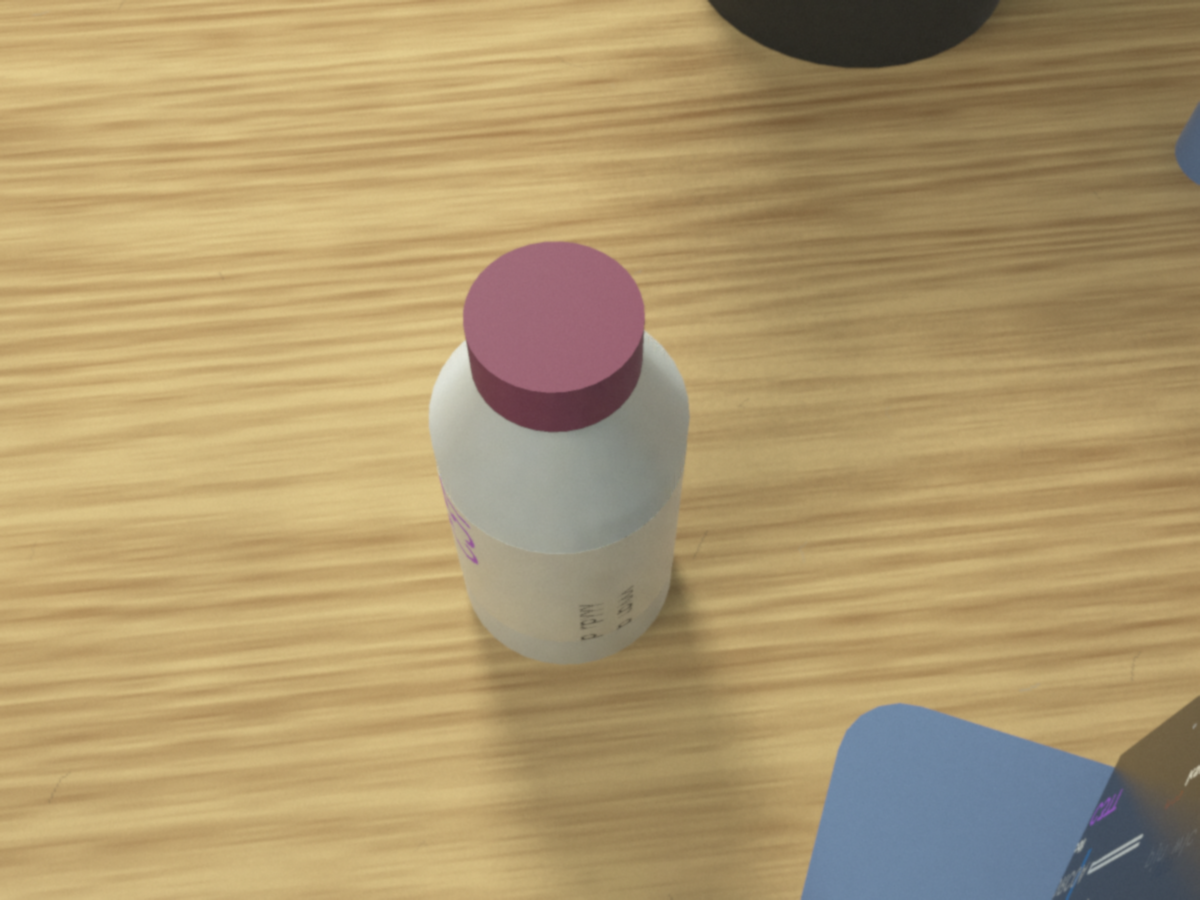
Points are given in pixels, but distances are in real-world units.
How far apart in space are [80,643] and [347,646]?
6.1cm

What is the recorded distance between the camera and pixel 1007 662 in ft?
0.959

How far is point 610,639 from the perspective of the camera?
284 mm

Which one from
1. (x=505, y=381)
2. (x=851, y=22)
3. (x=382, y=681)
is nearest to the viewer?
(x=505, y=381)

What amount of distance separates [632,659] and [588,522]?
7.3 centimetres

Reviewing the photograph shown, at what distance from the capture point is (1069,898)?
252 millimetres

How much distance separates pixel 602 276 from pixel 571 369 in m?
0.019

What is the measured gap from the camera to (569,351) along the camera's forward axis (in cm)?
20.9

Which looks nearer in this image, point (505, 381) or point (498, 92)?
point (505, 381)

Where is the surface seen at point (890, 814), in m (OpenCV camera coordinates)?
(0.062, 0.078, 0.276)

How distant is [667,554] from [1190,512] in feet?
0.438

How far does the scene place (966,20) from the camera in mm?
371

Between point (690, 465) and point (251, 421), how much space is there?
11.0 cm

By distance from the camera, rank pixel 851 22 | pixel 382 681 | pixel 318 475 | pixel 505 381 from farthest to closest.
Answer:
pixel 851 22, pixel 318 475, pixel 382 681, pixel 505 381

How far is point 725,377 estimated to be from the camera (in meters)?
0.328

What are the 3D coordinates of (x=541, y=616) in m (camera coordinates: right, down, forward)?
(-0.012, 0.034, 0.267)

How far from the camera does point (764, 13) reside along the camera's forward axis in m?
0.370

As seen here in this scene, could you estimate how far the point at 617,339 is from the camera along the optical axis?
210 mm

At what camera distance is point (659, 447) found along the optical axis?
0.230 meters

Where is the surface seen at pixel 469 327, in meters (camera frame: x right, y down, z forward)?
(-0.021, -0.020, 0.211)

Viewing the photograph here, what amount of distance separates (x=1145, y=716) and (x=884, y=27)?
19.7 centimetres

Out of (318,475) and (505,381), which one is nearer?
(505,381)

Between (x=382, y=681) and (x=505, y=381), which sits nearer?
(x=505, y=381)
